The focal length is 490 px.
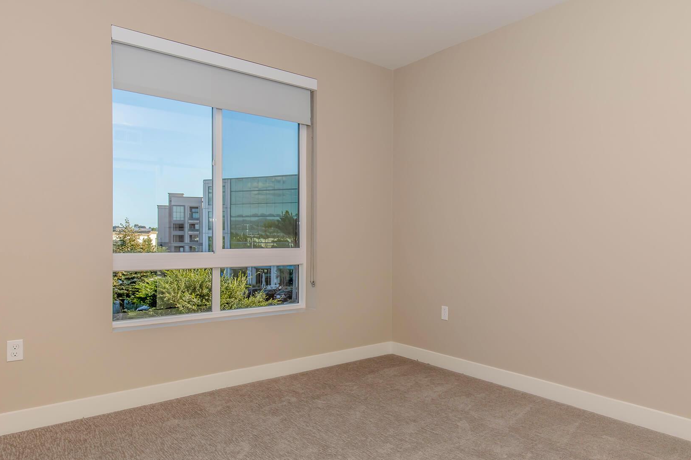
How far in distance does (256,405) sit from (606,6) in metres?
3.27

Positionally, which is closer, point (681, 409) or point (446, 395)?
point (681, 409)

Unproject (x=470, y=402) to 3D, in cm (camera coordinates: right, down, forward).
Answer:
(82, 112, 307)

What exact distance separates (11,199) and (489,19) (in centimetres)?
314

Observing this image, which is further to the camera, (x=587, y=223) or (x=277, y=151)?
(x=277, y=151)

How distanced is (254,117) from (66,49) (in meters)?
1.22

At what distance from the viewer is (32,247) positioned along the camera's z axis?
2.90 meters

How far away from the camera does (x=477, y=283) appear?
365cm

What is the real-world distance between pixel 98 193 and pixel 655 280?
3.28m

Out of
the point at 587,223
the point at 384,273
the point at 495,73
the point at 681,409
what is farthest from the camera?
the point at 384,273

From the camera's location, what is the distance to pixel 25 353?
9.43 ft

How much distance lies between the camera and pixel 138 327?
10.6 feet

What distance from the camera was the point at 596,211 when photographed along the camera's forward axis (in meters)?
2.85

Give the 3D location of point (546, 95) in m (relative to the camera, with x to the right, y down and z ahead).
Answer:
(1.35, -0.90, 3.16)

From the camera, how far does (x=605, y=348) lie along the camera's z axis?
2801 millimetres

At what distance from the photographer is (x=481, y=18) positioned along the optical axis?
11.0 ft

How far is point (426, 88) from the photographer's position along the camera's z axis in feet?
13.5

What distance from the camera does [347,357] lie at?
4.17m

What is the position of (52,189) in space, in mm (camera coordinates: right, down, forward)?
(-1632, -230, 2962)

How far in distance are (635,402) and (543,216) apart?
1.26 meters

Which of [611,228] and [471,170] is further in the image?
[471,170]

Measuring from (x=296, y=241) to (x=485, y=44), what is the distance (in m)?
2.13

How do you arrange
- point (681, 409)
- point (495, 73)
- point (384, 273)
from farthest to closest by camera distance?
point (384, 273) → point (495, 73) → point (681, 409)
